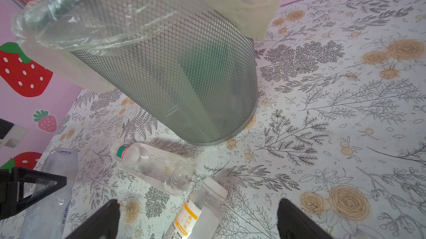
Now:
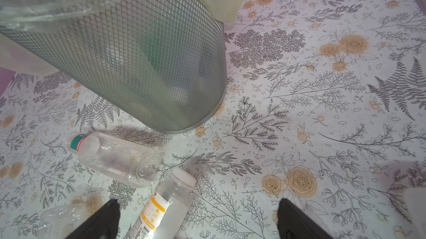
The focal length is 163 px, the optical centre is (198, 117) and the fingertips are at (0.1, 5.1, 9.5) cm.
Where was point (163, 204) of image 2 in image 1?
[196, 211]
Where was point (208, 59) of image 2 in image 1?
[238, 73]
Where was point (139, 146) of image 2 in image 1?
[174, 157]
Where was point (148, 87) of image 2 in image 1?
[185, 100]
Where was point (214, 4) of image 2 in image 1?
[243, 23]
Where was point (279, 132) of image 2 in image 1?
[318, 146]
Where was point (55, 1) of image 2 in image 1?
[123, 33]
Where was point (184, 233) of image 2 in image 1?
out of view
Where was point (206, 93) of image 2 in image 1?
[237, 107]
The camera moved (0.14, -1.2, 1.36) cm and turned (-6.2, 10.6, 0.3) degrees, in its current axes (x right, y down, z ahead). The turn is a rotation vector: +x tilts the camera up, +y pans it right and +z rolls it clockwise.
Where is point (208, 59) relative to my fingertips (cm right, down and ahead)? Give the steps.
In image 1: (238, 73)
Lens distortion: small
Corrected for the turn = (238, 73) rotated by (6.2, -10.6, -0.3) degrees = (208, 55)
Shift in y = 55 - 59 = -4 px, too small to triangulate
Depth ≈ 20.7 cm
Right of the camera ≈ 1.2 cm
Down from the camera ≈ -6.9 cm
From the fingertips = (right, down, depth) - fingertips = (1.2, -6.9, 20.7) - (0.1, 5.1, 9.5) = (1.1, -12.0, 11.2) cm
Is that point where the fingertips would close? no
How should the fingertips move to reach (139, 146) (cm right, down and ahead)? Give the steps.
In image 1: (174, 157)
Lens distortion: small
Corrected for the turn = (174, 157) rotated by (6.2, -10.6, -0.3) degrees = (143, 140)
Shift in y = 140 - 146 = -6 px, too small to triangulate
Depth ≈ 30.5 cm
Right of the camera ≈ -11.1 cm
Down from the camera ≈ 5.1 cm
From the fingertips = (right, down, depth) - fingertips = (-11.1, 5.1, 30.5) - (0.1, 5.1, 9.5) = (-11.2, 0.0, 21.0) cm
Is that point where the fingertips would close? no
